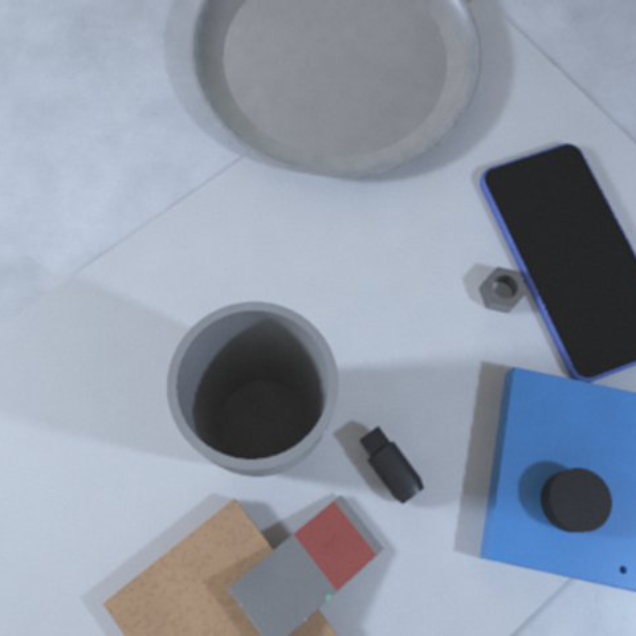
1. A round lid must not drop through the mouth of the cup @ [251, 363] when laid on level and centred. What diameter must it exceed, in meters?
0.07
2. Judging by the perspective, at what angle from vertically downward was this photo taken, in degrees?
17
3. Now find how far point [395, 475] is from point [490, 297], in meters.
0.13
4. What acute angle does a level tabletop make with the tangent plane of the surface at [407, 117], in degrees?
0
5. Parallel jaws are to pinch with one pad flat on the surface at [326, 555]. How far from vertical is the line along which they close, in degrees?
15
